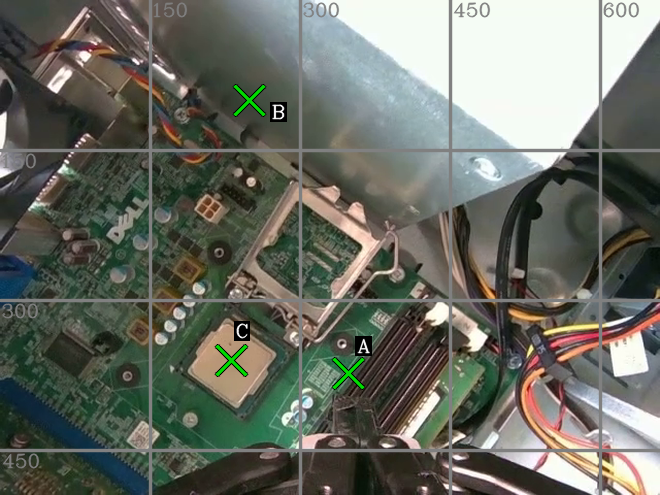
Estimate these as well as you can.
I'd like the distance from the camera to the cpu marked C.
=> approximately 19.3cm
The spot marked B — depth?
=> approximately 15.3cm
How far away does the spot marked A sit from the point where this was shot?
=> approximately 20.2cm
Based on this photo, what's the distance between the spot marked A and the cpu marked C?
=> approximately 5.7cm
